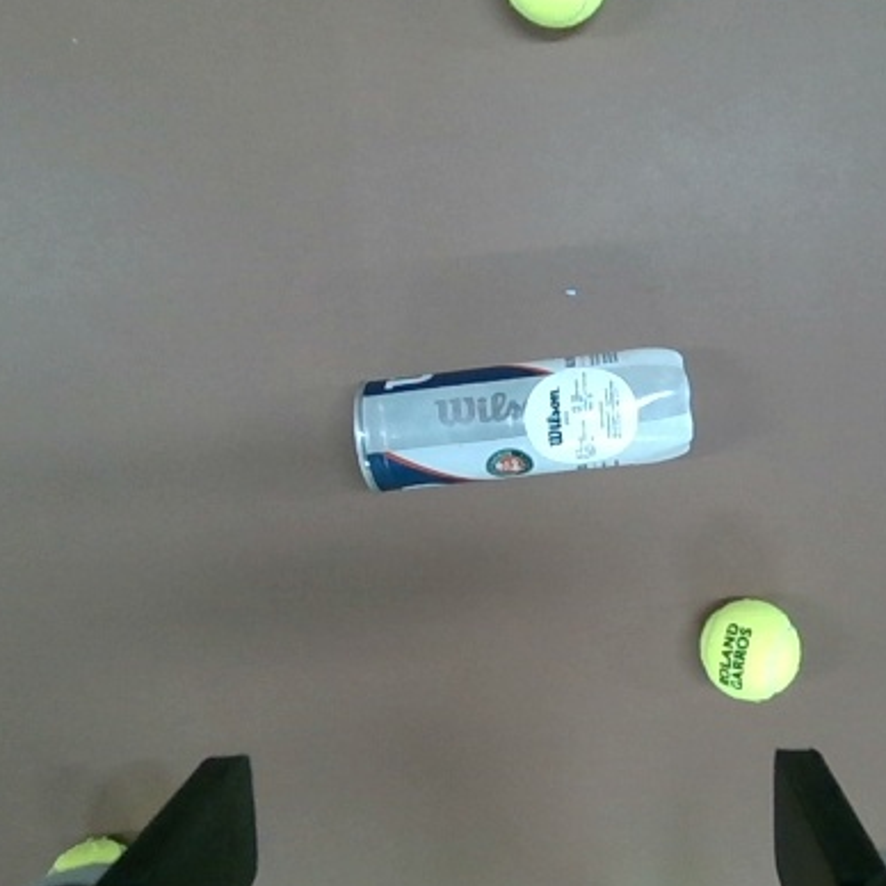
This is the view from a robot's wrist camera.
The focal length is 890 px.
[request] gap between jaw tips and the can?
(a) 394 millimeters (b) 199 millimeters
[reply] a
